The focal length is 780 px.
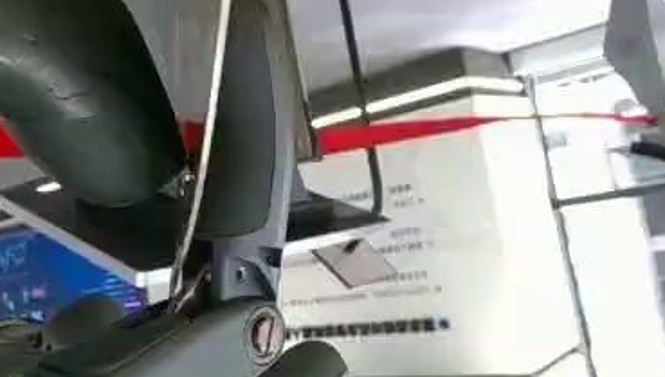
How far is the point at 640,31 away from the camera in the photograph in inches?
132.81

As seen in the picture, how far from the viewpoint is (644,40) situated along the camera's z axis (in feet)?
11.056

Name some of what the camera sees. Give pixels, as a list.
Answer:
- card (206, 9)

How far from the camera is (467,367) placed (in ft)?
17.629

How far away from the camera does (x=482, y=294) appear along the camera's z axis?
5.312 metres

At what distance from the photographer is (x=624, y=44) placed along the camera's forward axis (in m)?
3.419

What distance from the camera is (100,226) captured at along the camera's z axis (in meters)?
0.934
